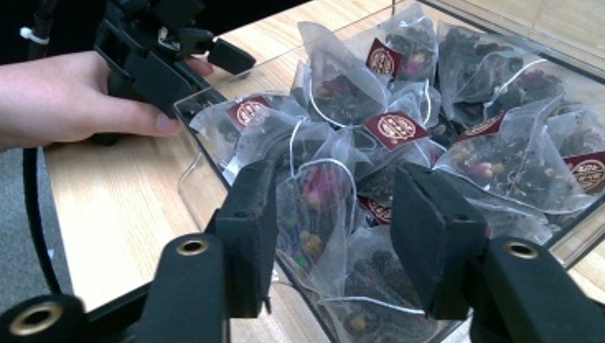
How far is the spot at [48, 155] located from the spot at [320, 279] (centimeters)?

28.3 cm.

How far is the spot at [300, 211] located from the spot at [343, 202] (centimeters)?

1.7 cm.

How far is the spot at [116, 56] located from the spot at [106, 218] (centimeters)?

11.0 cm.

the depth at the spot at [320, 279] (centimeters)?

12.1 cm.

